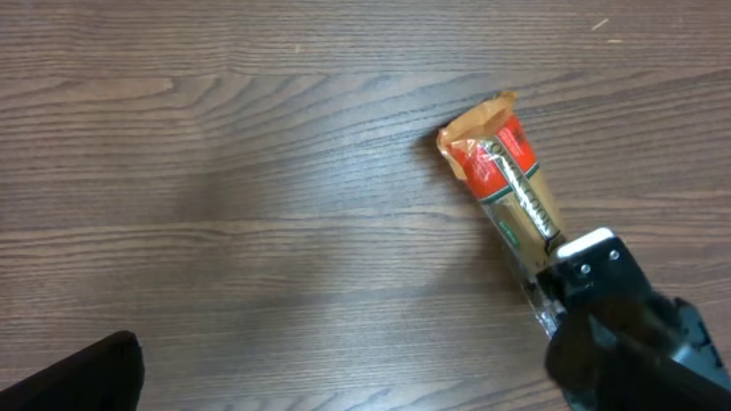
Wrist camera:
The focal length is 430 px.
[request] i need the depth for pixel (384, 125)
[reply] 38.7 cm.
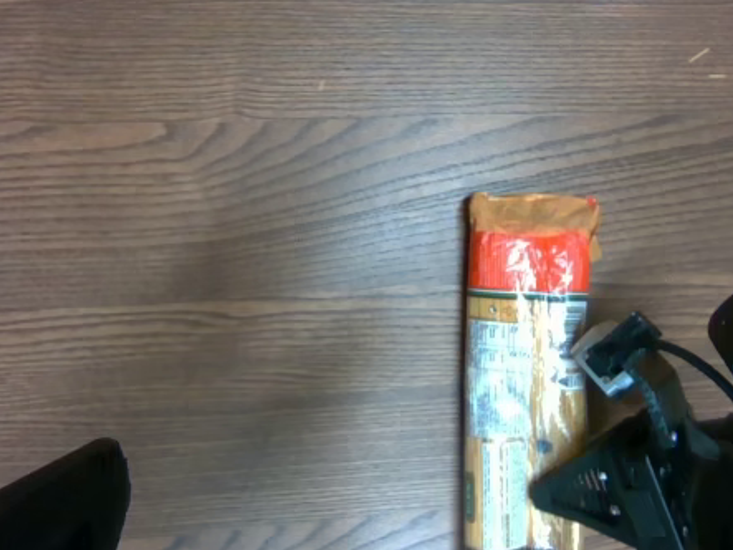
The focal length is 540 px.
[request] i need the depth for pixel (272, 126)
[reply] 38.0 cm.
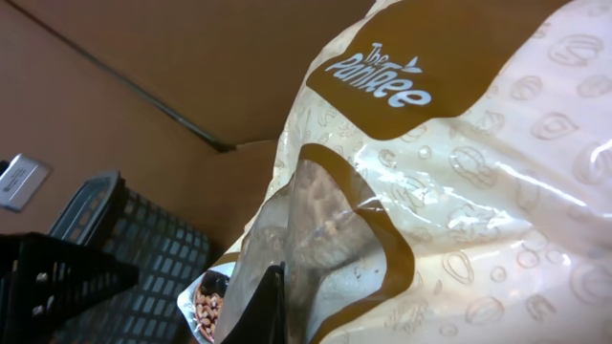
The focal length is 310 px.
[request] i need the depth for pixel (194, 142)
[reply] 107.6 cm.
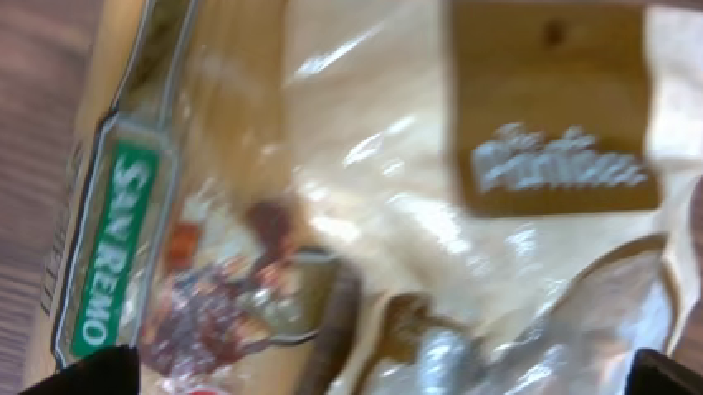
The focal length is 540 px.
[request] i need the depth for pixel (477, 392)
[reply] 16.4 cm.
